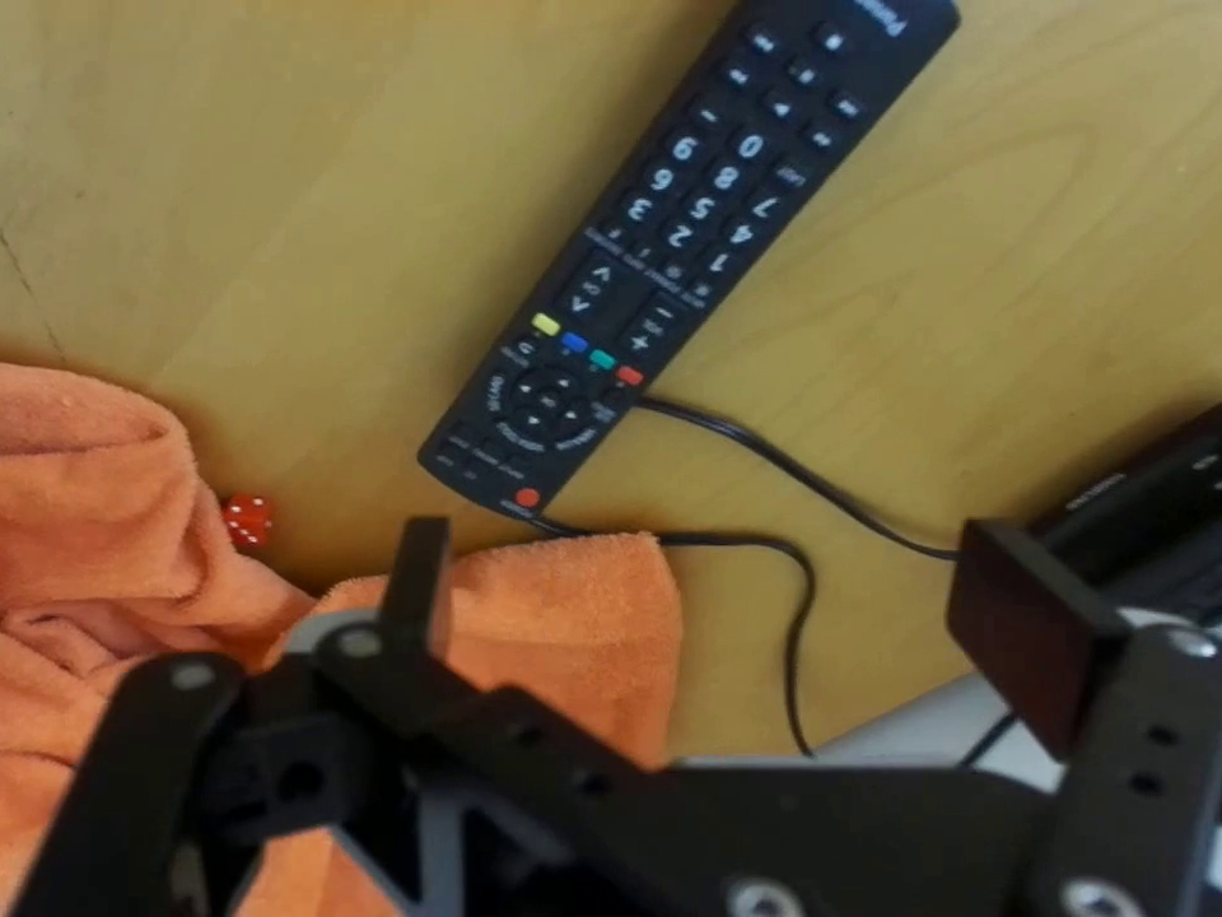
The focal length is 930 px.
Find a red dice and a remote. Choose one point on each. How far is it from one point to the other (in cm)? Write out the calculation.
Red dice: at (246, 511), depth ≈ 39.1 cm
Remote: at (806, 68), depth ≈ 24.4 cm
Difference across the image ≈ 22.6 cm
Depth difference = 39.1 - 24.4 = 14.7 cm
Total distance = √(difference across the image² + depth difference²) = √(22.6² + 14.7²) = 27.0 cm
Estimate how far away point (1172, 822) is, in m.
0.079
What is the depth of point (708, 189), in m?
0.266
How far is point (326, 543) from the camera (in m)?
0.403
